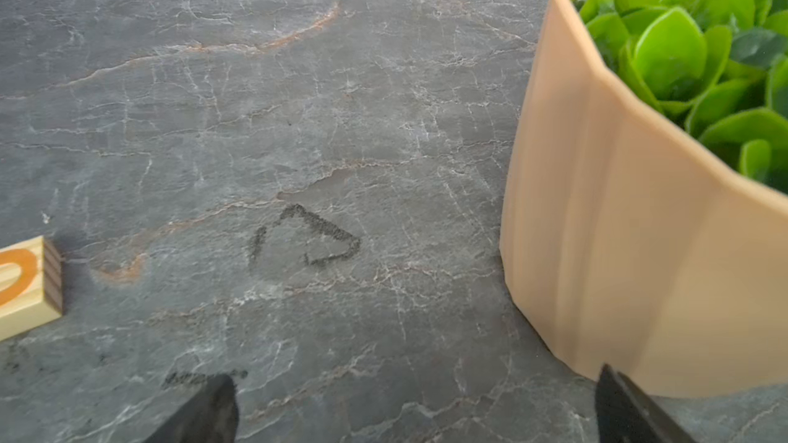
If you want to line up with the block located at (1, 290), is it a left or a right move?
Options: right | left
left
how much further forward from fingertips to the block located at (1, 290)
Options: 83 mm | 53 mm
53 mm
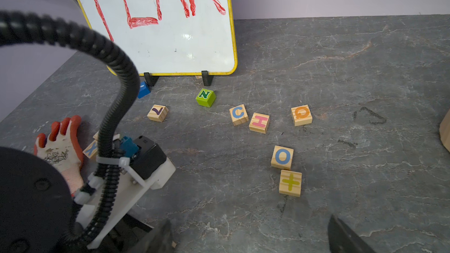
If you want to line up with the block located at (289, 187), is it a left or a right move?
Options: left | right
right
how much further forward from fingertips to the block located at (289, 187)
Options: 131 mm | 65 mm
131 mm
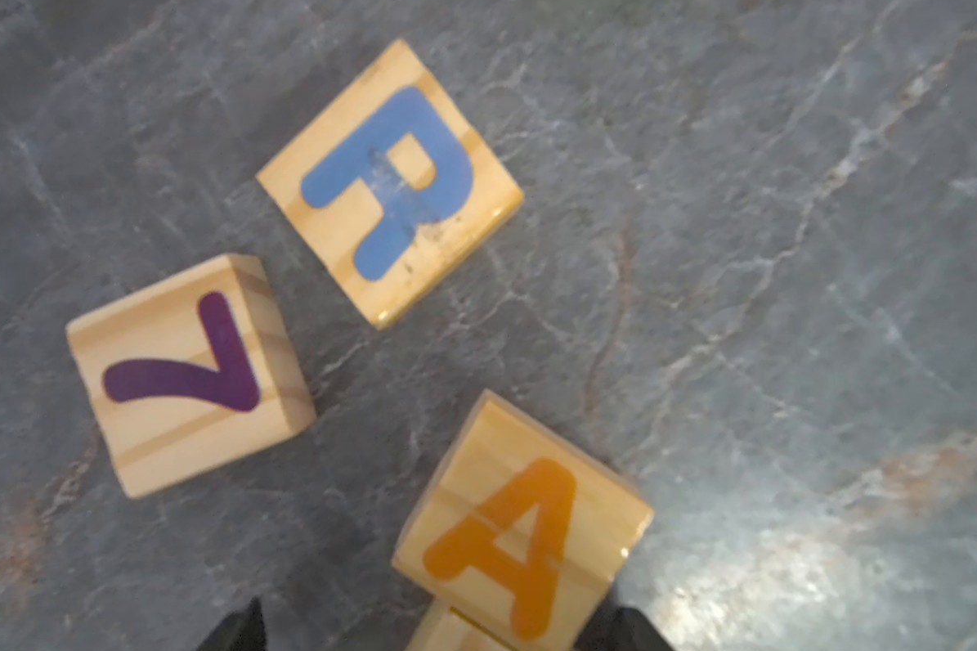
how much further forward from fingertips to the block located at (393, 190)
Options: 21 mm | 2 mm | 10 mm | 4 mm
21 mm
